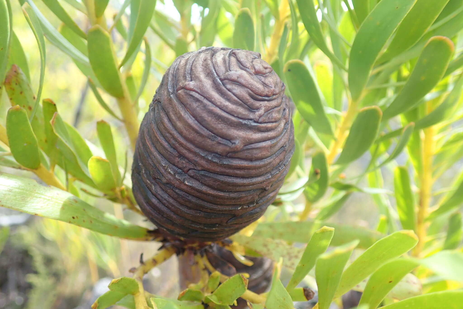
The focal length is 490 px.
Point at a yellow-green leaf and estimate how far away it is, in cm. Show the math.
Position in the image: (422, 75)
Edge pixels: (386, 120), (449, 39)
Size in pixels = sqrt((449 - 386)^2 + (120 - 39)^2) = 103 px
Physical size ≈ 2.6 cm
Distance = focal length * physical size / size in pixels = 490 * 2.6 / 103 = 12.4 cm
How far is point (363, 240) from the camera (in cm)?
14.5
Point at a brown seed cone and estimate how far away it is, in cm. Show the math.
Position in the image: (212, 144)
Edge pixels: (182, 237), (244, 51)
Size in pixels = sqrt((244 - 182)^2 + (237 - 51)^2) = 196 px
Physical size ≈ 4.3 cm
Distance = focal length * physical size / size in pixels = 490 * 4.3 / 196 = 10.8 cm
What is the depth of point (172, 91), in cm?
10.8
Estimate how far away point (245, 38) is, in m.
0.146
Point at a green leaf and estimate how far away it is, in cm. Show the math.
Position in the image: (309, 229)
Edge pixels: (256, 229), (383, 236)
Size in pixels = sqrt((383 - 256)^2 + (236 - 229)^2) = 127 px
Physical size ≈ 3.8 cm
Distance = focal length * physical size / size in pixels = 490 * 3.8 / 127 = 14.7 cm
